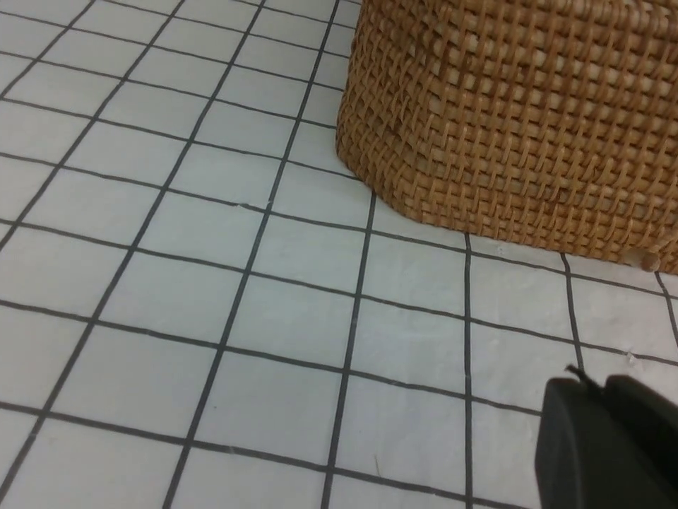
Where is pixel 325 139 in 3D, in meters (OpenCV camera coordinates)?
(-0.007, -0.059, 0.331)

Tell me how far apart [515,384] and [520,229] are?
0.080 metres

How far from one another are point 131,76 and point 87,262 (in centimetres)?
13.2

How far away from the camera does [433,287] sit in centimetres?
27.2

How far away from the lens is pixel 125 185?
0.931 feet

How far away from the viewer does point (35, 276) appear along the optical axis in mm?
243

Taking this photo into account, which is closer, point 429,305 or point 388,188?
point 429,305

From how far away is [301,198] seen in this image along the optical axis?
29.7 centimetres

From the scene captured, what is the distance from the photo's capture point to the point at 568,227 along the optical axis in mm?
289

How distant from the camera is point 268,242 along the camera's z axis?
0.901 feet

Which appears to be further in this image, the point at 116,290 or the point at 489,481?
the point at 116,290

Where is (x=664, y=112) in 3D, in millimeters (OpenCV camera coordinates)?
(126, -55, 247)

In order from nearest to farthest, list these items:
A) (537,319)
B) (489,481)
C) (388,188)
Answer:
(489,481)
(537,319)
(388,188)

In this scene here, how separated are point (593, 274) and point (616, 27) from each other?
0.113m

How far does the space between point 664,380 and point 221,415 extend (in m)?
0.177

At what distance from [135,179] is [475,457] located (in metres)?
0.185

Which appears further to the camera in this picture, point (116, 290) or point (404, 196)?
point (404, 196)

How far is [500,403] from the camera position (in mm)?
238

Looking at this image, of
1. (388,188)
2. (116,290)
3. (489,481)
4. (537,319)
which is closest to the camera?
(489,481)

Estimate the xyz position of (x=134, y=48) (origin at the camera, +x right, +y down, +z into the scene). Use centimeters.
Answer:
(-11.4, -11.5, 35.9)

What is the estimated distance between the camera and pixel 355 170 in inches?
12.31

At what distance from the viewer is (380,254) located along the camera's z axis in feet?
0.920

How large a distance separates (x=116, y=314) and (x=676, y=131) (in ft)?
0.745
